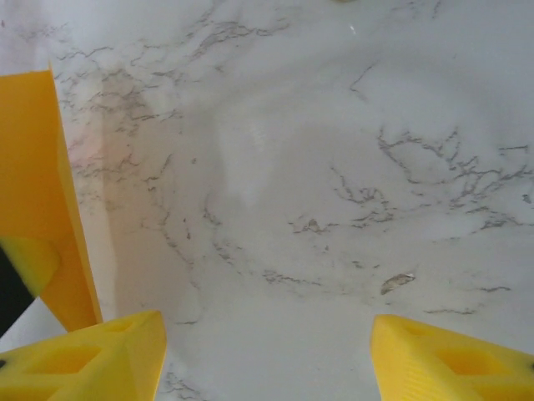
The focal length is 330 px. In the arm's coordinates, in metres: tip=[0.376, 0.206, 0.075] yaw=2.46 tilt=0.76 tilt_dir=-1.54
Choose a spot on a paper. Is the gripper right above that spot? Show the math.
Paper: at (34, 184)
Going straight down, the gripper lands at: (341, 299)
Gap right in the image ~ -0.178 m
Gap up in the image ~ 0.060 m
Image right, in the arm's axes = (cos(yaw), sin(yaw)) = (cos(2.46), sin(2.46)) = (-0.777, 0.630)
Image up, in the arm's axes = (-sin(yaw), cos(yaw)) = (-0.630, -0.777)
Move = gap right * image right + gap up * image up = -0.178 * (-0.777, 0.630) + 0.060 * (-0.630, -0.777) = (0.101, -0.159) m
Goal = tip + move = (0.376, 0.206) + (0.101, -0.159) = (0.477, 0.047) m
Distance to move = sqrt(0.101**2 + (-0.159)**2) = 0.188 m
Lined up (within 0.02 m)? 0.188 >= 0.02, so no
